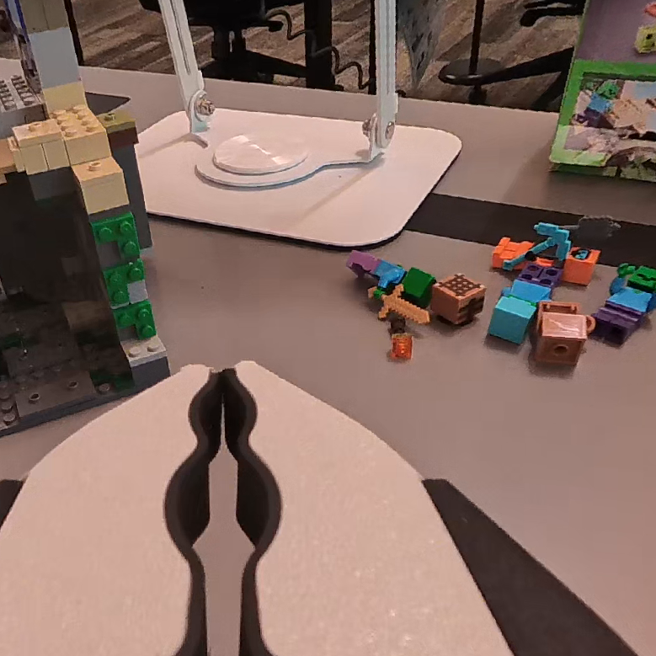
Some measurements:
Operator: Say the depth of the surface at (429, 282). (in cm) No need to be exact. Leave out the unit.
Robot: 32
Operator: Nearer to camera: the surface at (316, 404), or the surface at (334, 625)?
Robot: surface at (334, 625)
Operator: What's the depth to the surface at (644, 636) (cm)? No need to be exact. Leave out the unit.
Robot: 19
